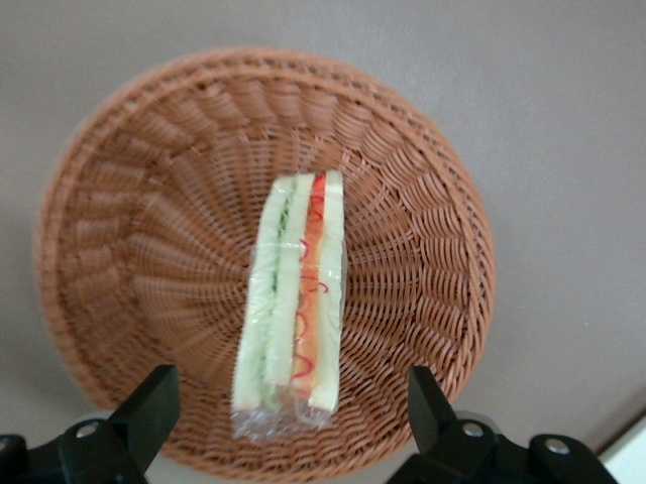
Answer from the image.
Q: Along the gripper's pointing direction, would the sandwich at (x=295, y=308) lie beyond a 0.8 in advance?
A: Yes.
